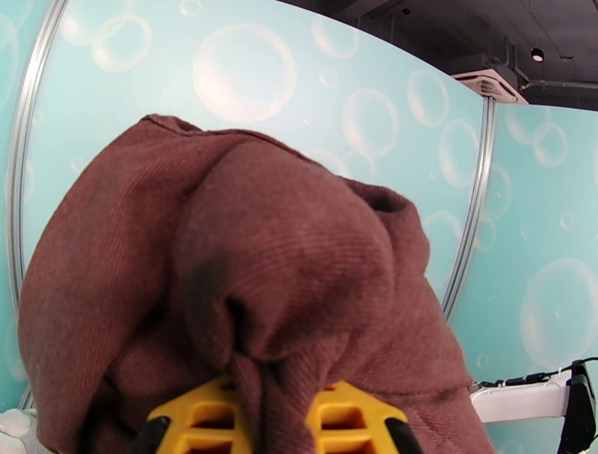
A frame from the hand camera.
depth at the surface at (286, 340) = 6.4 cm
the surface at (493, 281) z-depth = 75.5 cm
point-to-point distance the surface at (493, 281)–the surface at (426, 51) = 319.7 cm
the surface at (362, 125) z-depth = 67.6 cm
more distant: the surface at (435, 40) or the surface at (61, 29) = The surface at (435, 40)
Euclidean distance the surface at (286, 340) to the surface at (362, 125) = 69.3 cm
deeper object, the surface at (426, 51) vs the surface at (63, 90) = The surface at (426, 51)
